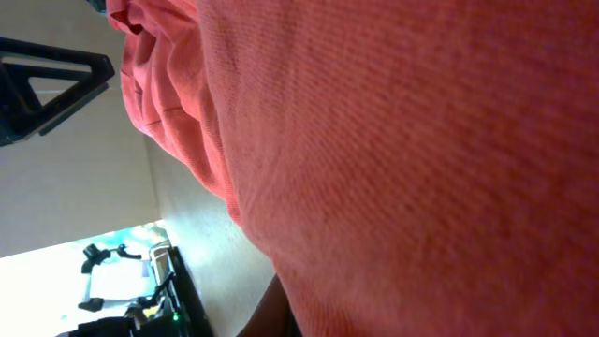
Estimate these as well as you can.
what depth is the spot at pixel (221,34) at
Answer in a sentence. The spot at pixel (221,34) lies at roughly 9.4 centimeters from the camera.
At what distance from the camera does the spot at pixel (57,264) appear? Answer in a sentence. The camera depth at the spot at pixel (57,264) is 177.2 centimeters.
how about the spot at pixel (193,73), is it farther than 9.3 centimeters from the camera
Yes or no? Yes.
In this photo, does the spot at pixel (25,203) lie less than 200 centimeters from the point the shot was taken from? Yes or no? Yes.
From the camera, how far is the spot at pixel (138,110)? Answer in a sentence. The estimated depth of the spot at pixel (138,110) from the camera is 24.0 centimeters.
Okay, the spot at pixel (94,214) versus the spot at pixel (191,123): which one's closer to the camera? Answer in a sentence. Comparing the spot at pixel (94,214) and the spot at pixel (191,123), the smaller distance from the camera belongs to the spot at pixel (191,123).
